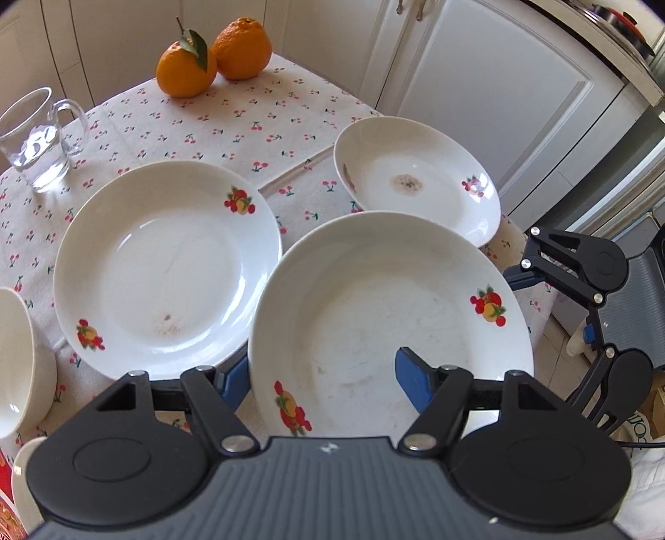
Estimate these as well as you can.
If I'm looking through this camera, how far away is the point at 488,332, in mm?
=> about 171 millimeters
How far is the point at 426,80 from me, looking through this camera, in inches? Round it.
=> about 30 inches
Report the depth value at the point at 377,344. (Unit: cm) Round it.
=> about 16 centimeters
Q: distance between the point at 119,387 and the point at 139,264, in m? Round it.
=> about 0.17 meters
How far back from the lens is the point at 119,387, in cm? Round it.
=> about 8 centimeters
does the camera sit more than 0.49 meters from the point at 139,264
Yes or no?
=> no
